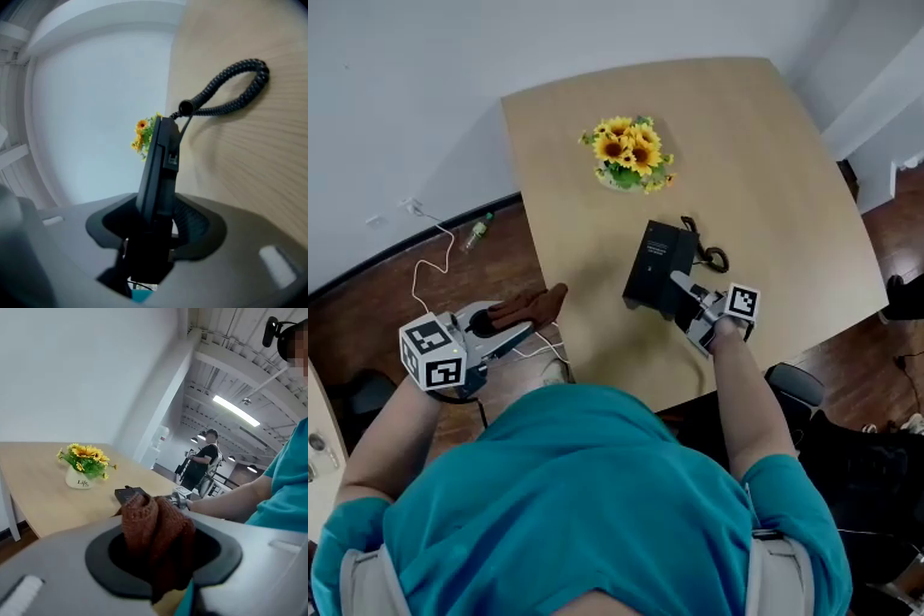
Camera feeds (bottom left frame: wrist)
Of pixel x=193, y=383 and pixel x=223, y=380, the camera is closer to pixel x=223, y=380.
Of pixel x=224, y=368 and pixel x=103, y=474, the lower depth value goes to pixel x=103, y=474.
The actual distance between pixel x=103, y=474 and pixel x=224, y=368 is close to 223 cm.
